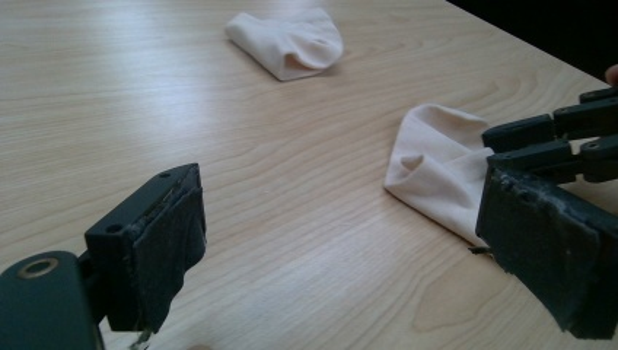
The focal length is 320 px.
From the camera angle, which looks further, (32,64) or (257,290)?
(32,64)

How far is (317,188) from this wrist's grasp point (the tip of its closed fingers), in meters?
0.070

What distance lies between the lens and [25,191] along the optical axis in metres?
0.145

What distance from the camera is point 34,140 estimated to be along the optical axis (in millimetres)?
166

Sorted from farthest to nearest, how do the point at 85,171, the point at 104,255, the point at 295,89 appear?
the point at 295,89 > the point at 85,171 > the point at 104,255

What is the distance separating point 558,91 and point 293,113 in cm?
34.1

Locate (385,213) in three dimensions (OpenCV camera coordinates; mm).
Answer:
(43, 22, 181)

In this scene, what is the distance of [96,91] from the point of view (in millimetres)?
203

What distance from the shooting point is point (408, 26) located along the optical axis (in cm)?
41.8

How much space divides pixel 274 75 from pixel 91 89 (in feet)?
0.418

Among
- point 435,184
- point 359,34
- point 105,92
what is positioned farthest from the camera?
point 359,34

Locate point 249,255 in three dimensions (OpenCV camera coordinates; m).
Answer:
(-0.027, 0.037, 0.146)

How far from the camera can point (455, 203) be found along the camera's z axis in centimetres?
18.0

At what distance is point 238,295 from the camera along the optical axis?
132 millimetres

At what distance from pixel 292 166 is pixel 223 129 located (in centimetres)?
5.2

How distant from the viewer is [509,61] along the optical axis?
1.332ft

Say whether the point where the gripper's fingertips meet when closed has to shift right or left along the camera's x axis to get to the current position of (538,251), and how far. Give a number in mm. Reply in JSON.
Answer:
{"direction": "right", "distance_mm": 44}

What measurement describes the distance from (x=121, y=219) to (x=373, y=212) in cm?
13.8

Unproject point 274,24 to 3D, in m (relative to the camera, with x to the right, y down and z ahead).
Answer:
(-0.031, -0.135, 0.281)

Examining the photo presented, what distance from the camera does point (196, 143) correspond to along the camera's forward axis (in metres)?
0.188

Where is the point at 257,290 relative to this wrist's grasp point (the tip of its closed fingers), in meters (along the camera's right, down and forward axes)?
(-0.032, 0.042, 0.022)

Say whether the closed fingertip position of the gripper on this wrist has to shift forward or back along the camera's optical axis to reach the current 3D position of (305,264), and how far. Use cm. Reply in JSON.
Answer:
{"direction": "forward", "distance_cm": 3.5}

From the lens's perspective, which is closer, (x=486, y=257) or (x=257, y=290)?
(x=257, y=290)

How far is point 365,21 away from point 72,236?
38.4cm

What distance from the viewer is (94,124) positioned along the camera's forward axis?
182 millimetres
